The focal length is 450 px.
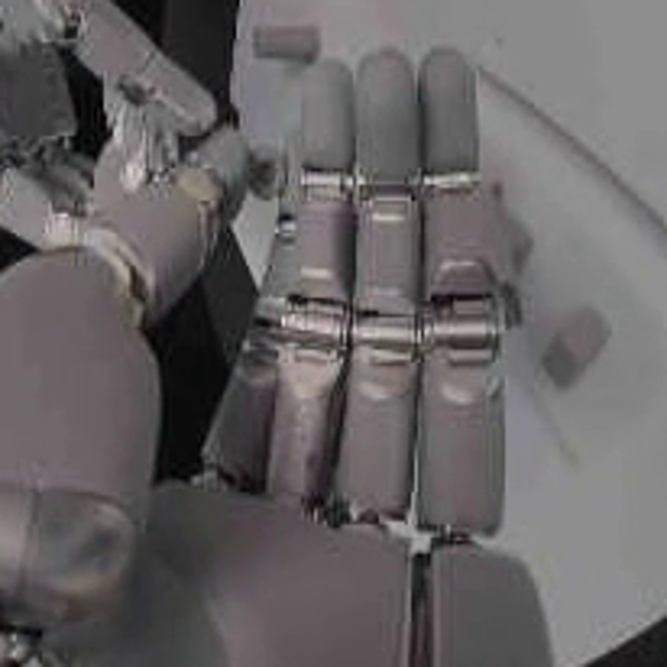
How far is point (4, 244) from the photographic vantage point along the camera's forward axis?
99.0 cm

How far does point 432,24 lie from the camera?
0.562 feet

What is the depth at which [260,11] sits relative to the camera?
0.279m

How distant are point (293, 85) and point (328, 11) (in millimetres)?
48

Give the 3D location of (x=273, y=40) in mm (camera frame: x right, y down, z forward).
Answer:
(-26, -123, 209)

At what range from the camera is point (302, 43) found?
21.8cm

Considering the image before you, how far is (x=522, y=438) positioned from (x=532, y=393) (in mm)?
15

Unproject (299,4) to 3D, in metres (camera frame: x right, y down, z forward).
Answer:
(-0.012, -0.164, 0.246)

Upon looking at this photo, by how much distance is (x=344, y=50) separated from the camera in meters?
0.220

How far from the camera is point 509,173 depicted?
156 mm

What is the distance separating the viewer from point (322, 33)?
0.764 feet

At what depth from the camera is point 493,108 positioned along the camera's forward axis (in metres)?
0.157

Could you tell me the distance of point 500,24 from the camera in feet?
0.471

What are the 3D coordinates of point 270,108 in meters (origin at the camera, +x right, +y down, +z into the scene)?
(-0.040, -0.126, 0.290)
